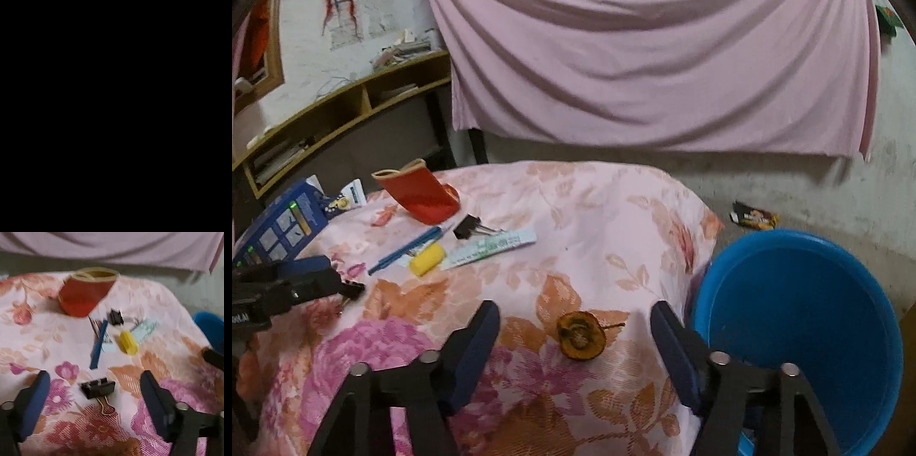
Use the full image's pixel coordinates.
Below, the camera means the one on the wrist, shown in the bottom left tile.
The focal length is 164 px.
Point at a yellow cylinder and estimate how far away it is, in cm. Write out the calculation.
Pixel: (128, 342)
Opposite edges: (122, 331), (134, 354)
Size in pixels = √((134 − 122)² + (354 − 331)²) = 26 px
Actual size ≈ 3.1 cm
Depth = focal length × actual size ÷ size in pixels = 164 × 3.1 ÷ 26 = 19.6 cm
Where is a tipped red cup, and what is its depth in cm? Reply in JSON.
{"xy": [84, 293], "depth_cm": 17.5}
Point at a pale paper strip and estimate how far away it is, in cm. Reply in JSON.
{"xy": [145, 328], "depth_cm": 22.6}
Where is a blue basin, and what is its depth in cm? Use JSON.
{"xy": [217, 330], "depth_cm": 41.7}
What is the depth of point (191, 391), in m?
0.152
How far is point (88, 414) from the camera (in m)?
0.115
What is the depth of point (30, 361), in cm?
13.7
